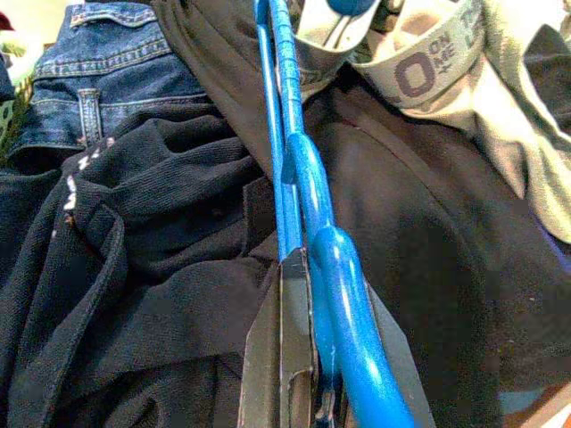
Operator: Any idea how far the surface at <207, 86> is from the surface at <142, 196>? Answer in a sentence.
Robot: Taking depth into account, the surface at <207, 86> and the surface at <142, 196> are 0.097 m apart.
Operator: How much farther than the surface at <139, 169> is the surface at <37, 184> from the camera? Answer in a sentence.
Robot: The depth offset of the surface at <37, 184> relative to the surface at <139, 169> is 0.051 m.
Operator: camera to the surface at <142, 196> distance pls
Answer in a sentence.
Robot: In this image, the depth of the surface at <142, 196> is roughly 0.172 m.
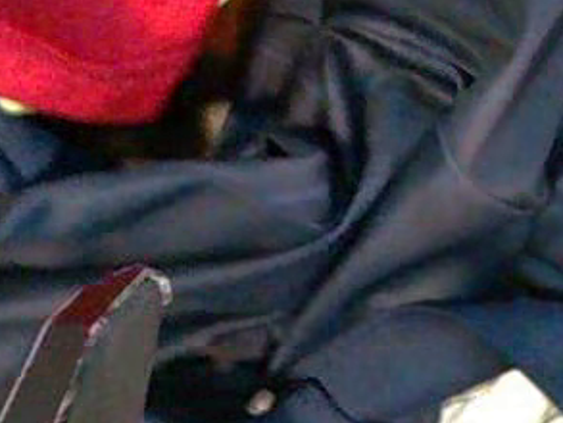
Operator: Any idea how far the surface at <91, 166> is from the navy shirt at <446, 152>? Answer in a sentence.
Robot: Taking depth into account, the surface at <91, 166> and the navy shirt at <446, 152> are 0.096 m apart.
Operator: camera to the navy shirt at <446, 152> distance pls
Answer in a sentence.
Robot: In this image, the depth of the navy shirt at <446, 152> is roughly 0.209 m.
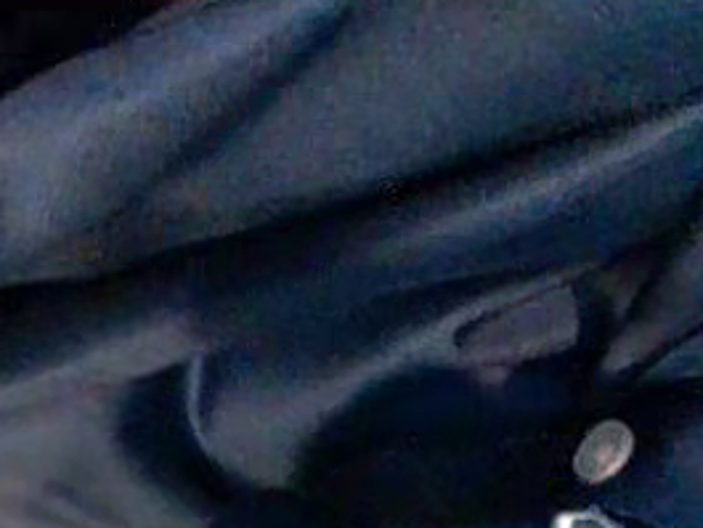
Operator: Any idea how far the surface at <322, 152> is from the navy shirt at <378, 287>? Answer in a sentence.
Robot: Taking depth into account, the surface at <322, 152> and the navy shirt at <378, 287> are 0.029 m apart.
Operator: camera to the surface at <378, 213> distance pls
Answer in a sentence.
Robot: In this image, the depth of the surface at <378, 213> is roughly 0.136 m.
